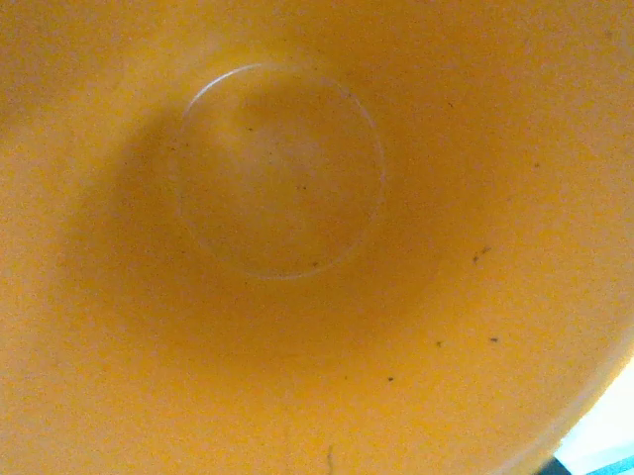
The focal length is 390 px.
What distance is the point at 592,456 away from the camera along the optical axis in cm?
18.7

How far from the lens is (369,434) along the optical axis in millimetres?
59
